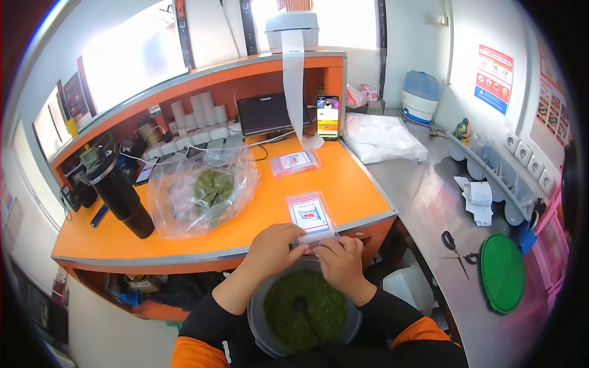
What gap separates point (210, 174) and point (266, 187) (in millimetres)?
148

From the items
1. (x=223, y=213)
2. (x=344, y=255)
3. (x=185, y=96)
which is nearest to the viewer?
(x=344, y=255)

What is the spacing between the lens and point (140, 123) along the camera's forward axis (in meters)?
0.662

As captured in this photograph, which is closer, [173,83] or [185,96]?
[173,83]

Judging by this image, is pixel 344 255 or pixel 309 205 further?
pixel 309 205

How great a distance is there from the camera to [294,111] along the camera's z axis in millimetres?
540

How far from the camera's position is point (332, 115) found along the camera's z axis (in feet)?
1.943

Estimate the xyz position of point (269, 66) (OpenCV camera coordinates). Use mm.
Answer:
(-57, -370, 490)

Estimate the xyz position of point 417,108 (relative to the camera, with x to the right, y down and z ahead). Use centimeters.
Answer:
(74.1, -45.5, 83.0)

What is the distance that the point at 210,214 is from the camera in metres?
0.383

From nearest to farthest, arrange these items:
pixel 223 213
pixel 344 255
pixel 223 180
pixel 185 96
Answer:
pixel 344 255 → pixel 223 213 → pixel 223 180 → pixel 185 96

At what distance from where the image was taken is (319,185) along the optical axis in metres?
0.635

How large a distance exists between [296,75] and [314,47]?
14.4 cm

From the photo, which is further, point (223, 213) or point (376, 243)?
point (376, 243)

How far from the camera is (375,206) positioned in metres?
0.780

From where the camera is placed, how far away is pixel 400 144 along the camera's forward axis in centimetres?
58.3

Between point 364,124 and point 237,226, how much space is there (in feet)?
1.893

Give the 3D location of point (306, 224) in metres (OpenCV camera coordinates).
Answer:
(0.037, 0.074, 0.376)

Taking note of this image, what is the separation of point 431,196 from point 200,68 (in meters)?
1.027

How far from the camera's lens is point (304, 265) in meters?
0.493

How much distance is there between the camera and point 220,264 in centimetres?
37.1

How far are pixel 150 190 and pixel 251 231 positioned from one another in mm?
257

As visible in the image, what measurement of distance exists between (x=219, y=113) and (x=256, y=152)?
0.344 m
